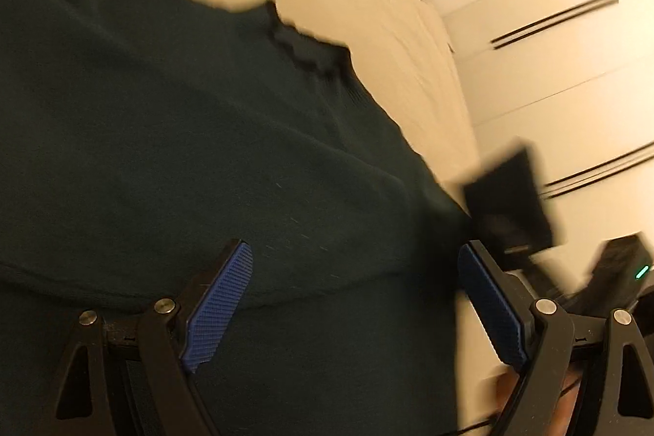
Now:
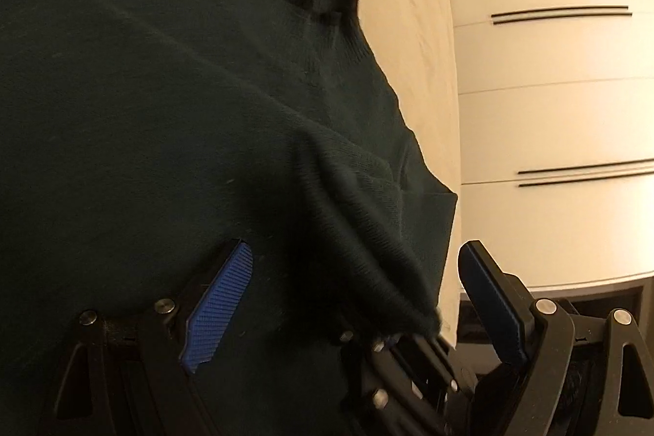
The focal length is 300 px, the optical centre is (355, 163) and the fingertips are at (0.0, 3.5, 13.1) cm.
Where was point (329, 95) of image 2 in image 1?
[341, 130]
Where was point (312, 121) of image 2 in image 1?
[329, 147]
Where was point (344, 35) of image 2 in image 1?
[345, 84]
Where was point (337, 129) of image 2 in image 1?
[352, 153]
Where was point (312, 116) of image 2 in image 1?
[329, 144]
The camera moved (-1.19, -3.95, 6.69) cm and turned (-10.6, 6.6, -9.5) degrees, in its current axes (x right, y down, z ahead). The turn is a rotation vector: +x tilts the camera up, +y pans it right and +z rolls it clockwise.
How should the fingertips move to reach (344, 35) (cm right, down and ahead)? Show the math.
Match in image 1: (345, 84)
Lens distortion: too large to triangulate
Estimated depth ≈ 19.9 cm
Right of the camera ≈ -0.8 cm
Down from the camera ≈ -9.1 cm
From the fingertips = (right, down, depth) - fingertips = (-0.8, -9.1, 19.9) - (0.0, 3.5, 13.1) = (-0.8, -12.6, 6.8) cm
Between the fingers? no
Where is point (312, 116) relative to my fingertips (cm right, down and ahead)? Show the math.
Match in image 1: (329, 144)
Lens distortion: small
With the camera's turn undone = (329, 144) rotated by (10.6, -6.6, 9.5) degrees = (301, 79)
Parallax in y = 79 - 116 = -37 px
Pixels from centre = 79 - 163 = -84 px
Depth = (focal length * move down - pixels from centre * move ahead) / parallax = (300 * (-3.95) - (-84) * 6.69) / (-37) = (-1185 - (-561.96)) / (-37) = -623.04 / (-37) = 16.8 cm
Right of the camera = (x - centre x) * depth / focal length = (312 - 355) * 16.8 / 300 = -2.4 cm
Down from the camera = (y - centre y) * depth / focal length = (116 - 163) * 16.8 / 300 = -2.6 cm
From the fingertips = (right, down, depth) - fingertips = (-2.4, -2.6, 16.8) - (0.0, 3.5, 13.1) = (-2.4, -6.1, 3.7) cm
Between the fingers? no
